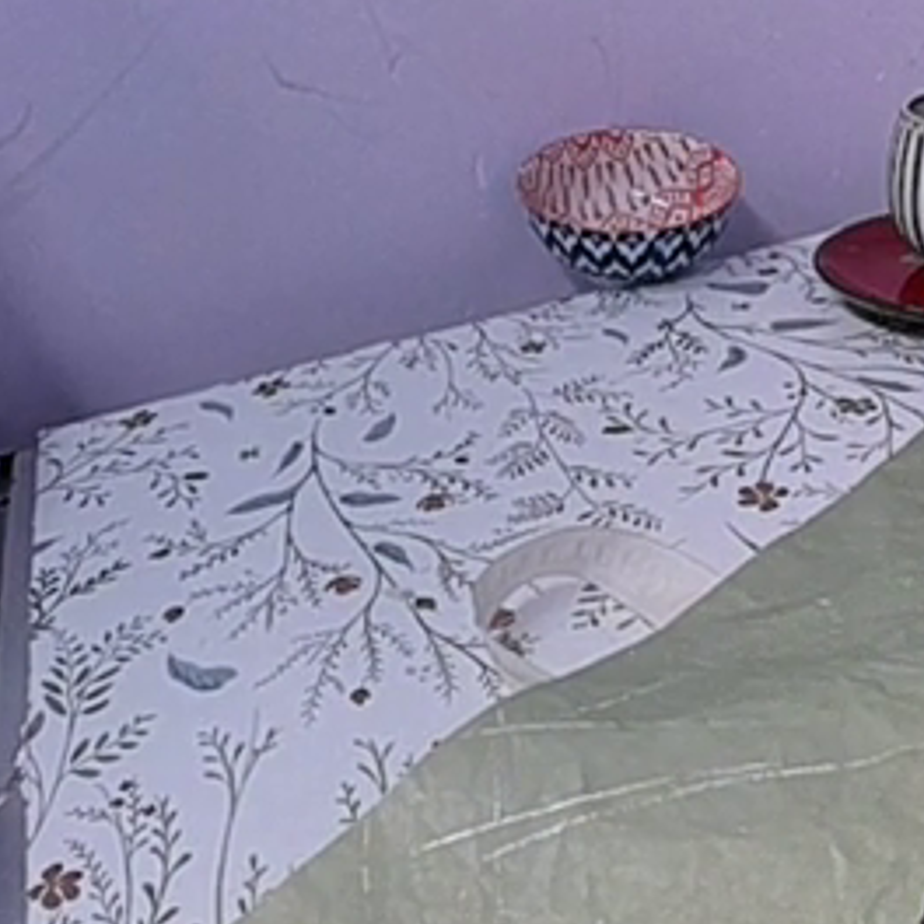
Query: Is a left pan the correct fix for the red saucer seen at (880, 274) being off-centre?
A: no B: yes
Result: A
Query: If this image were displayed mirrored, would the small patterned bowl seen at (624, 201) show up on the right or left half?
A: right B: left
Result: B
Query: If the camera swivels sideways, in which direction, left or right, does the small patterned bowl seen at (624, 201) get centred before it is lost?
A: left B: right
Result: B
